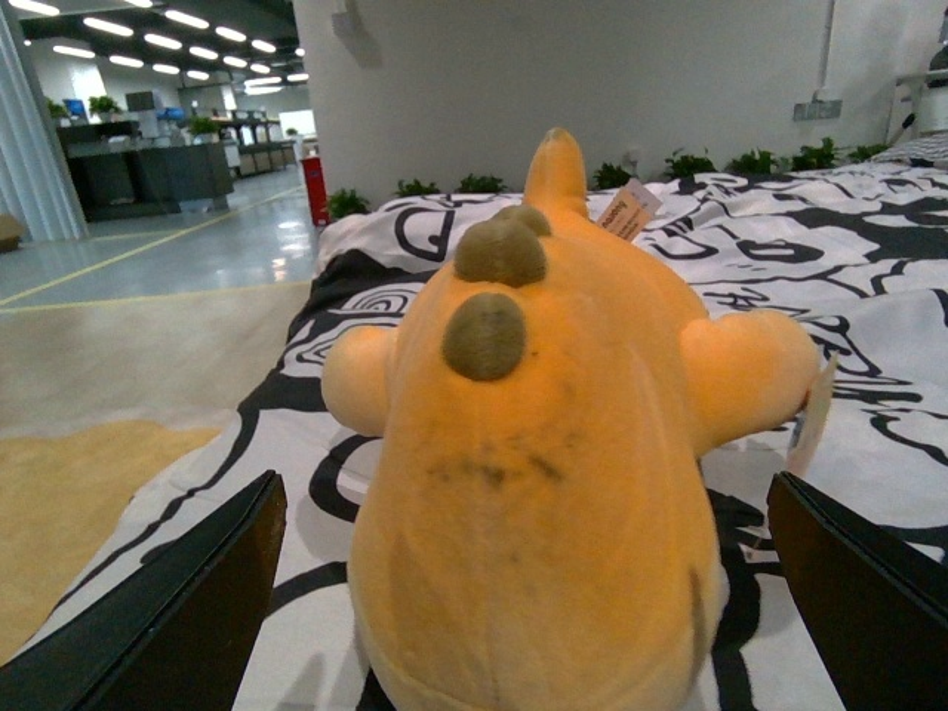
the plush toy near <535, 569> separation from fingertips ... 21 millimetres
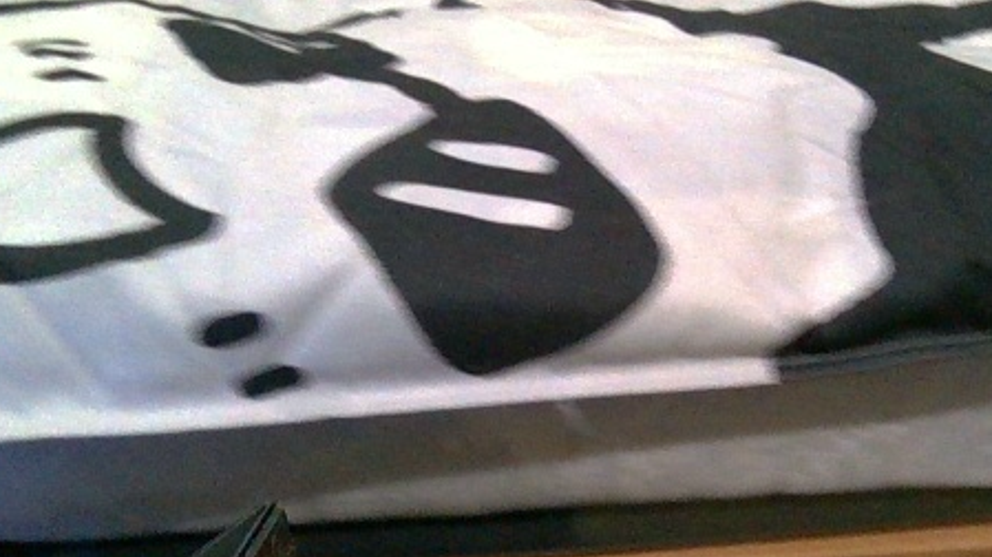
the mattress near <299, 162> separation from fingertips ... 151 millimetres
